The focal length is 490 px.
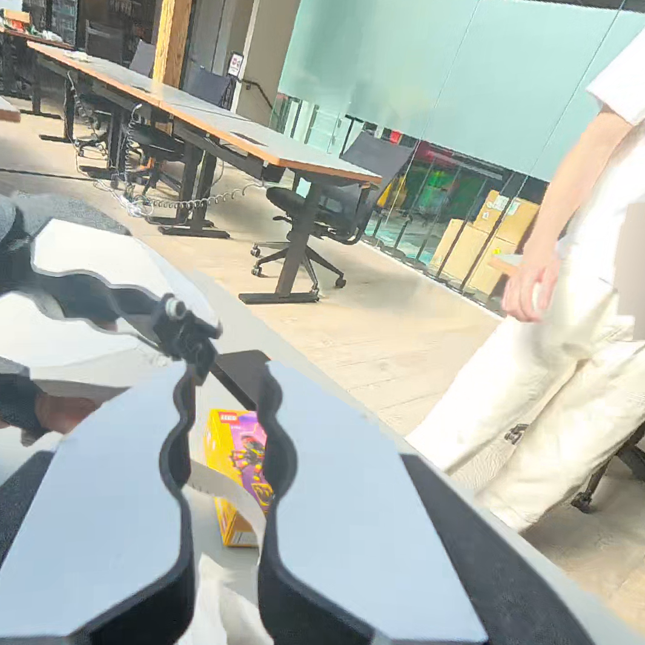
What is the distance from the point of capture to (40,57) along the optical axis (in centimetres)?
432.1

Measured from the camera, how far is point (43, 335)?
0.160m

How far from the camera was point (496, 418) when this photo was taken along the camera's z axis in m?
1.318

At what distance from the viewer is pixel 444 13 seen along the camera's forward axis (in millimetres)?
4365

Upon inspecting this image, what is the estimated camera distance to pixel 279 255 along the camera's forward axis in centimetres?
319.4

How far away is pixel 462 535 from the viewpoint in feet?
0.258

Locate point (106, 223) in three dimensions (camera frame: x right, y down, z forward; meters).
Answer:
(-0.089, -0.040, 0.195)

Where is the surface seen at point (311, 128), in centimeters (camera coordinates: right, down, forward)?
(-19.8, -186.7, 533.3)

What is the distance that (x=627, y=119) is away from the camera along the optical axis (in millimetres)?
1077

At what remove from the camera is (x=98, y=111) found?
4250 mm

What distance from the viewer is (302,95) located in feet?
17.583

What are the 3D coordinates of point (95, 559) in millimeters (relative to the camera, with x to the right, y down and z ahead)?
(-33, 35, 62)
